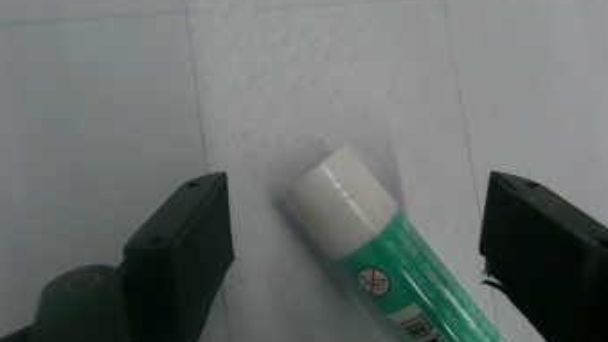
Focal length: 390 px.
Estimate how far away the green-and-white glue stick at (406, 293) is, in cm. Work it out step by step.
True size ≈ 2.4 cm
Endpoints: (380, 315), (441, 265)
Size in the image = sqrt((441 - 380)^2 + (315 - 265)^2) = 79 px
Distance = focal length * true size / size in the image = 390 * 2.4 / 79 = 11.8 cm
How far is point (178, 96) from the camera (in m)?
0.131
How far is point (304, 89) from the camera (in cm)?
13.9
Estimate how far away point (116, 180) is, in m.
0.127
